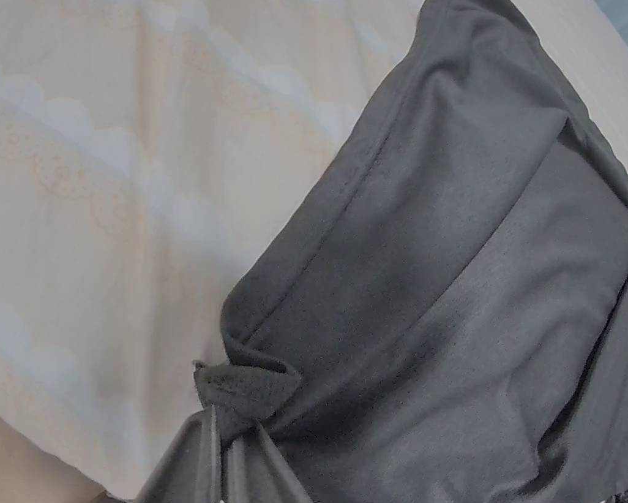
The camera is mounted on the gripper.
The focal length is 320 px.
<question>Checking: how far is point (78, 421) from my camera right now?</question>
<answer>8.0 centimetres</answer>
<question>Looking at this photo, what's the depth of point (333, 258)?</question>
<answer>12.0 centimetres</answer>
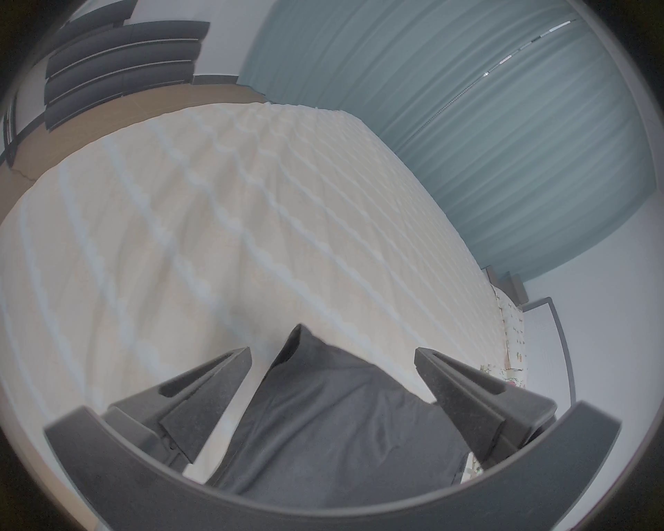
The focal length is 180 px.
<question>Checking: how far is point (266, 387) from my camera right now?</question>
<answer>13.7 centimetres</answer>
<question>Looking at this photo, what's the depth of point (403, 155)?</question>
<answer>112.8 centimetres</answer>
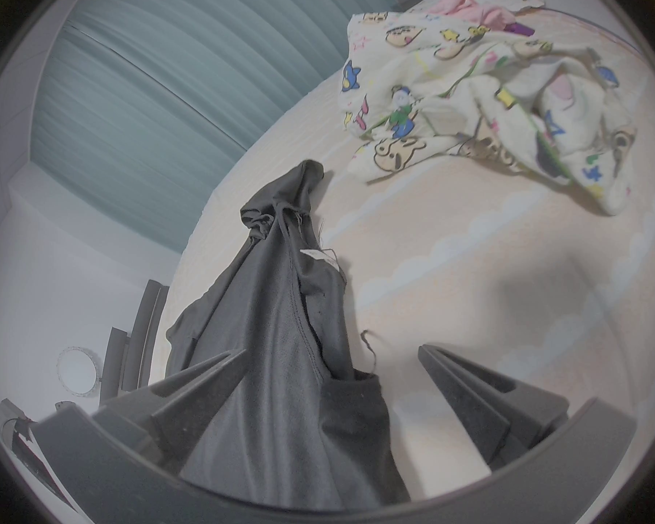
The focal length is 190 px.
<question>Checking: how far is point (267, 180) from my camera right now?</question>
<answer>39.6 centimetres</answer>
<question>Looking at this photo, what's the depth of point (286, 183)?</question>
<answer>20.6 centimetres</answer>
